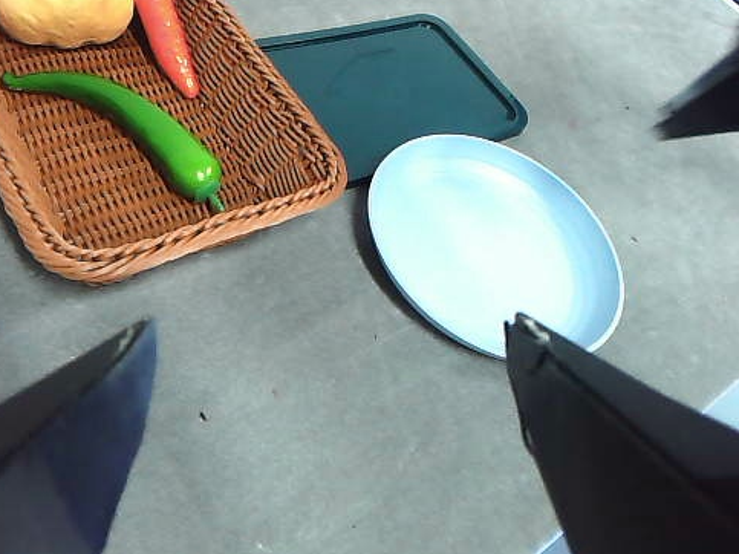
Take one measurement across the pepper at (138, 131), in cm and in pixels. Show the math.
Actual size ≈ 14.3 cm
Opposite edges: (42, 72), (221, 182)
Size in pixels = √((221 − 42)² + (182 − 72)²) = 210 px
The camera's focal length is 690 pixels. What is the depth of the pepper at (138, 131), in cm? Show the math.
Depth = focal length × actual size / size in pixels = 690 × 14.3 / 210 = 47.0 cm
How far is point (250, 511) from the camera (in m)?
0.355
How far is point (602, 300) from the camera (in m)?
0.502
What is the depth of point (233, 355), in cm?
40.6
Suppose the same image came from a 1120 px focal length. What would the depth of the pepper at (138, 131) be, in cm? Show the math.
Depth = focal length × actual size / size in pixels = 1120 × 14.3 / 210 = 76.3 cm
